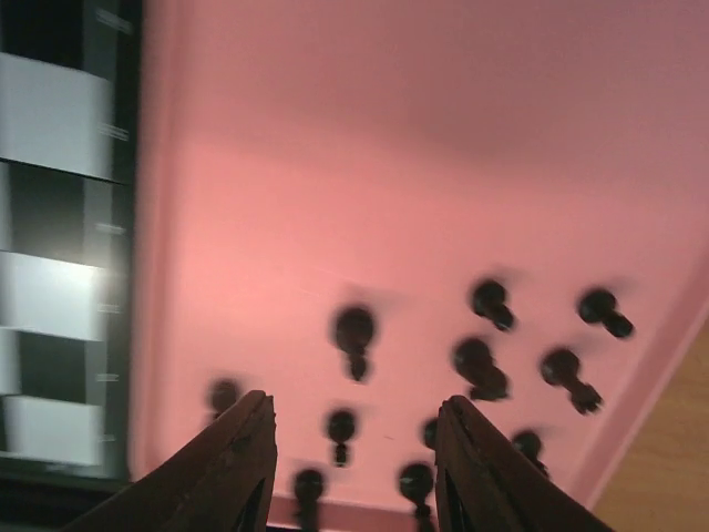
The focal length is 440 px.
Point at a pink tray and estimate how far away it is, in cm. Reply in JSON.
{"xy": [388, 154], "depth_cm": 15.7}
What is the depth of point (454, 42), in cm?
14.4
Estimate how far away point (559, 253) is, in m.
0.175
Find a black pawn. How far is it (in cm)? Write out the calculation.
Location: (596, 305)
Edge pixels: (582, 298), (631, 323)
Size in the image = √((631 − 582)² + (323 − 298)²) = 55 px
True size ≈ 2.1 cm
Depth = focal length × true size / size in the image = 440 × 2.1 / 55 = 16.8 cm
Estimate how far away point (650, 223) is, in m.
0.172
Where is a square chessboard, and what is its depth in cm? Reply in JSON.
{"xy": [70, 52], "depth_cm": 12.9}
